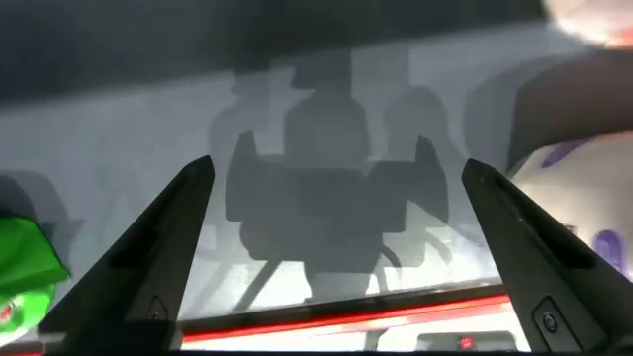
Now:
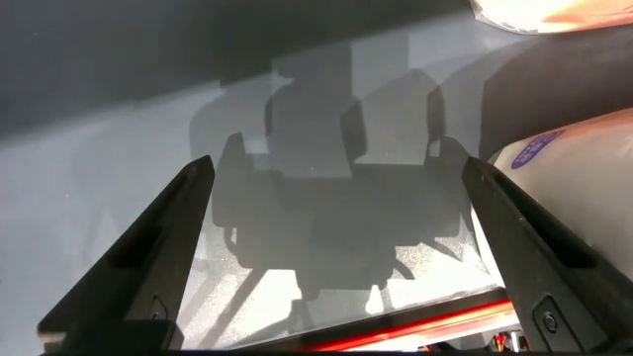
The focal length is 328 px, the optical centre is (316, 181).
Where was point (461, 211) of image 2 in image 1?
hidden
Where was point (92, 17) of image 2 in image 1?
out of view
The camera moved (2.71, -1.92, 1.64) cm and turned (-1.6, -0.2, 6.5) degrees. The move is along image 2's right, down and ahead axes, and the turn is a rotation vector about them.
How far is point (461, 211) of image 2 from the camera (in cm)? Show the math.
Match in image 1: hidden, so can't triangulate
Depth by eye ≈ 15.9 cm
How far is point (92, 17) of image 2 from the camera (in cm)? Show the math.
Match in image 1: out of view, so can't triangulate
Depth by eye ≈ 16.9 cm
